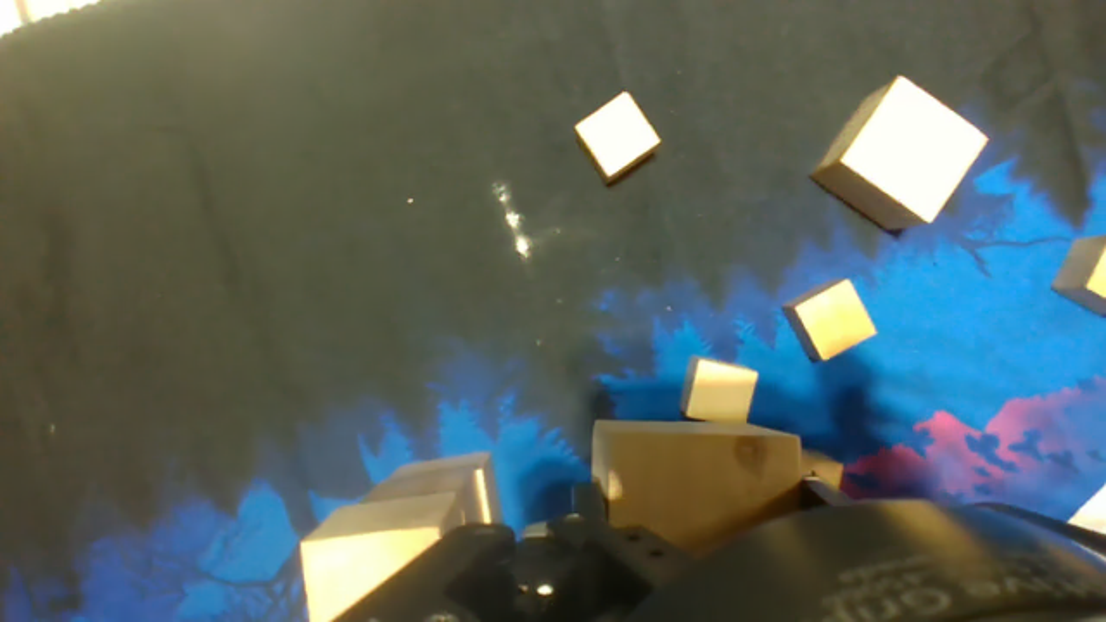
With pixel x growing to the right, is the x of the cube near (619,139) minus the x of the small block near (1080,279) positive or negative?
Negative

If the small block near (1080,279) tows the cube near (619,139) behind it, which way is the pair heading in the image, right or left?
Right

